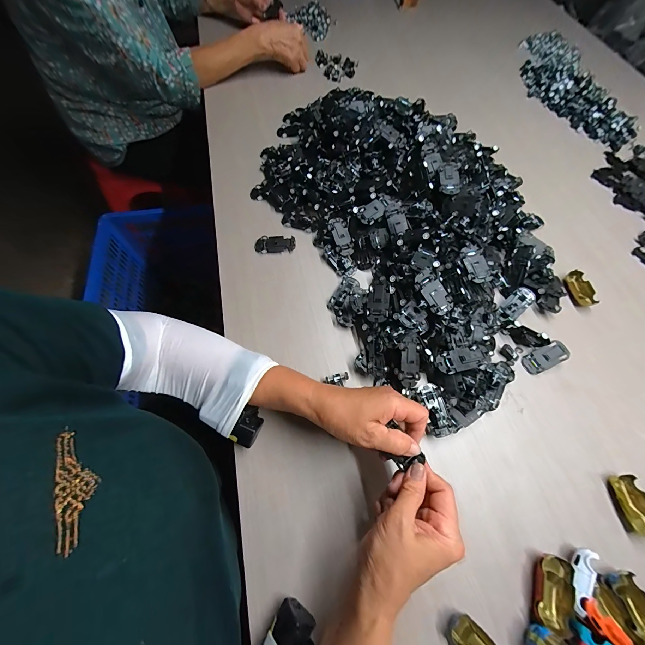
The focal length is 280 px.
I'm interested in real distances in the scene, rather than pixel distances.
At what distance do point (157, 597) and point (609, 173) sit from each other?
0.964 meters

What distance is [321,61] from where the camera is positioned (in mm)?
746

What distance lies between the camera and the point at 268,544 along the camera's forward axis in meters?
0.300

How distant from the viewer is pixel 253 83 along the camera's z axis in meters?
0.720

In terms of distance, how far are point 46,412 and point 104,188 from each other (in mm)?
1142

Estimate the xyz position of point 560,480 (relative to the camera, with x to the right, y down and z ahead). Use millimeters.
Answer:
(302, 200, 353)

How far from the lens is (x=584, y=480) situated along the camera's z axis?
13.99 inches

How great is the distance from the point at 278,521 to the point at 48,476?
23.1cm

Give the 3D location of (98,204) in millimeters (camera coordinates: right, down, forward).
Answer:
(-854, -450, 1059)

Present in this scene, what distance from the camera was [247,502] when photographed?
31.9 cm

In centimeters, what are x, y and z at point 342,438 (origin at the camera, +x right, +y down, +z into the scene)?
(2.1, 11.9, 28.5)

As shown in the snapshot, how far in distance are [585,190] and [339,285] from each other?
57.7 cm

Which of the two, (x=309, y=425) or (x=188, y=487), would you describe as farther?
(x=309, y=425)

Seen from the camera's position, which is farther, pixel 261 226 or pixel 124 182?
pixel 124 182

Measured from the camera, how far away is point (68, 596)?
0.140 m

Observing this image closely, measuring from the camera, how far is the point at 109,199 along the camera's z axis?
1.025 m

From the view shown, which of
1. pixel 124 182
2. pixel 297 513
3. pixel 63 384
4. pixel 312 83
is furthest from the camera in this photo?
pixel 124 182

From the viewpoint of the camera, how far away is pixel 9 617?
0.402 ft

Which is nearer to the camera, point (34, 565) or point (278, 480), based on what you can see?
point (34, 565)

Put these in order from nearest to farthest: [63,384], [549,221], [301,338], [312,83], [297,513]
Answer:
1. [63,384]
2. [297,513]
3. [301,338]
4. [549,221]
5. [312,83]

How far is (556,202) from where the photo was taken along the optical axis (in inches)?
22.04

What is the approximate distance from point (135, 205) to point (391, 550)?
129.3 centimetres

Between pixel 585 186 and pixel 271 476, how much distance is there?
80.9 cm
